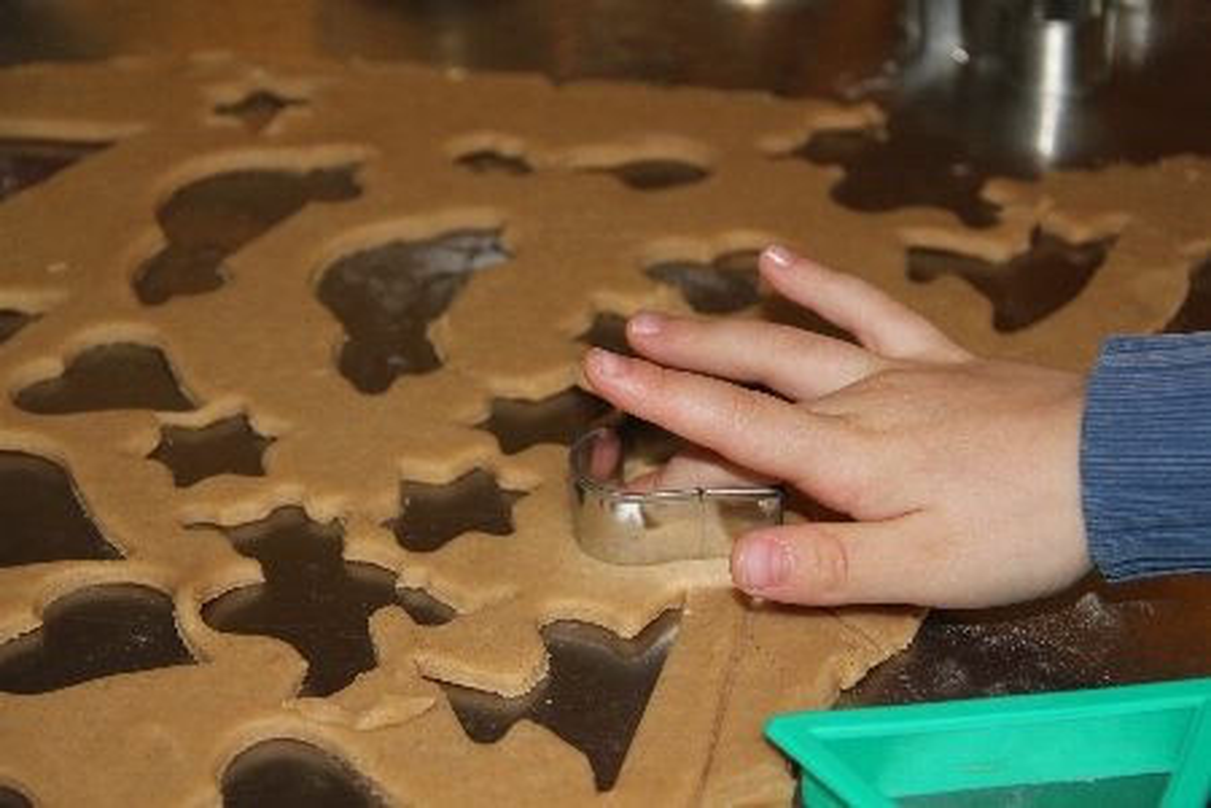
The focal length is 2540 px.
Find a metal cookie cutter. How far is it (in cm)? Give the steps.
Position in the image: (657, 510)
Opposite edges: (577, 488), (779, 523)
Apparent span = sqrt((779 - 577)**2 + (523 - 488)**2) = 205 px
True span ~ 4.5 cm
Distance = focal length * true span / apparent span = 2540 * 4.5 / 205 = 55.8 cm
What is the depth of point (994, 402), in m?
0.546
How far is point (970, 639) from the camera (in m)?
0.546
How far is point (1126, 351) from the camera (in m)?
0.541
